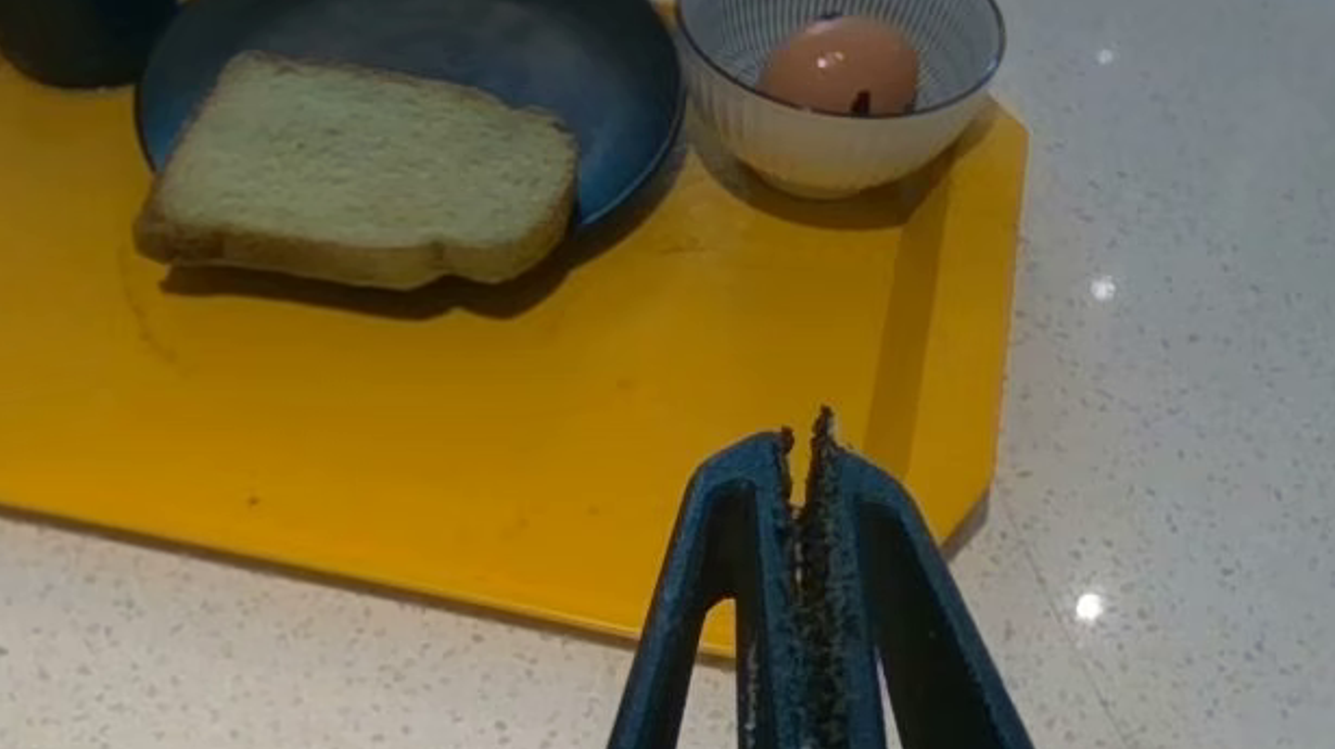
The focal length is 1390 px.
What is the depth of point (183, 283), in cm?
47.9
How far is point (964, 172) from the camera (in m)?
0.48
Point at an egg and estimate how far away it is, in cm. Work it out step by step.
Position in the image: (838, 68)
Edges: (767, 65), (917, 65)
Size in the image = 917 - 767 = 150 px
Real size ~ 5.4 cm
Depth = focal length * real size / size in the image = 1390 * 5.4 / 150 = 50.0 cm
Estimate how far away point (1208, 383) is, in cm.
47.1
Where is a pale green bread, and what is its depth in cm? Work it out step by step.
Position in the image: (357, 176)
Edges: (174, 153), (571, 200)
Size in the image = sqrt((571 - 174)**2 + (200 - 153)**2) = 400 px
Real size ~ 13.5 cm
Depth = focal length * real size / size in the image = 1390 * 13.5 / 400 = 46.9 cm
